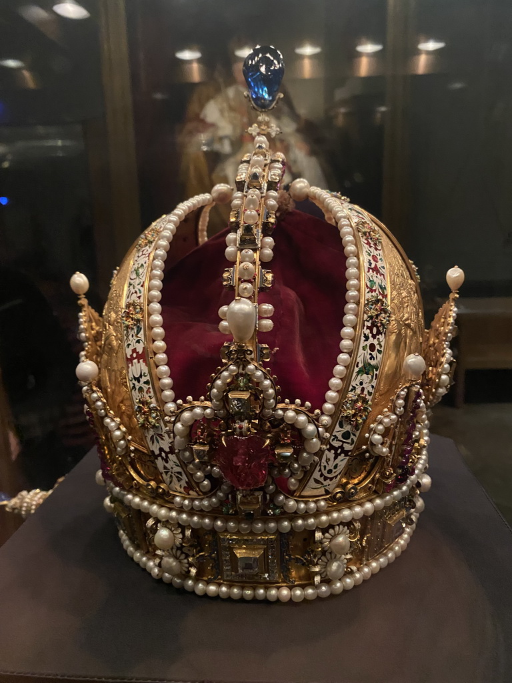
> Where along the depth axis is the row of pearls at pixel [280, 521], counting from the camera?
approximately 27.3cm
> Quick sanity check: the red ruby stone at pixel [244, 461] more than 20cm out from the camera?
yep
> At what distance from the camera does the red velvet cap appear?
approximately 30.8cm
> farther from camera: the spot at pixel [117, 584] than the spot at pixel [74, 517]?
nope
